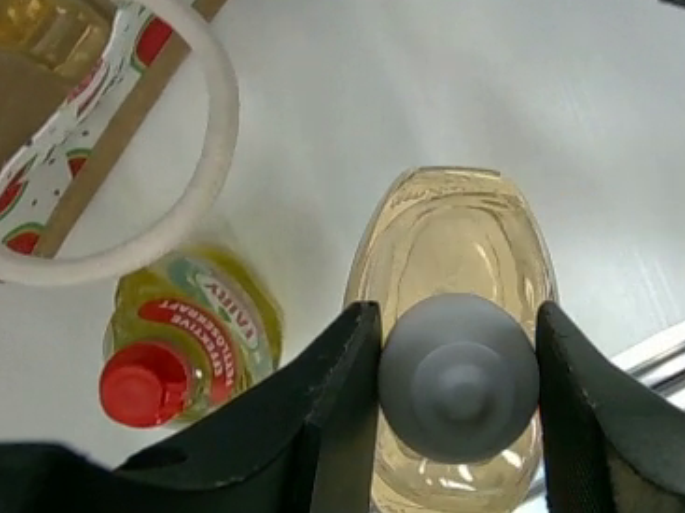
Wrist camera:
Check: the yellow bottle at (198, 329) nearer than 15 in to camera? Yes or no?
Yes
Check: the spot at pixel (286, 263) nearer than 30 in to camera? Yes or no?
Yes
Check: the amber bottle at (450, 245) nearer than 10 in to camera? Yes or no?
Yes
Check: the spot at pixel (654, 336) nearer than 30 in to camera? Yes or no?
Yes
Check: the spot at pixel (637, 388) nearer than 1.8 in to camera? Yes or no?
No
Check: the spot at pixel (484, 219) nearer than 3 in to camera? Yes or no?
No
